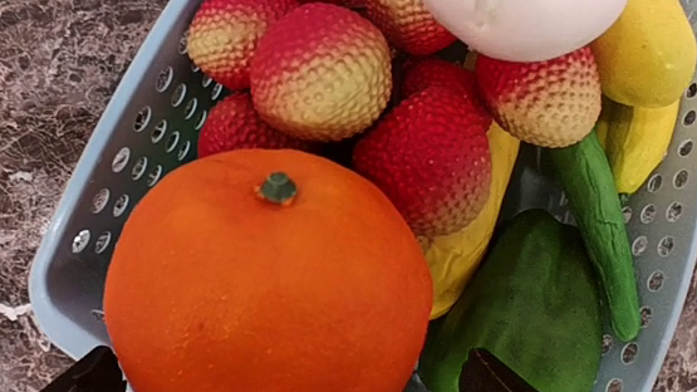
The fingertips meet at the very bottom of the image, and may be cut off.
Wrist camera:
Q: In this image, how far are the gripper's fingertips from the basket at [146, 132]?
A: 8.9 centimetres
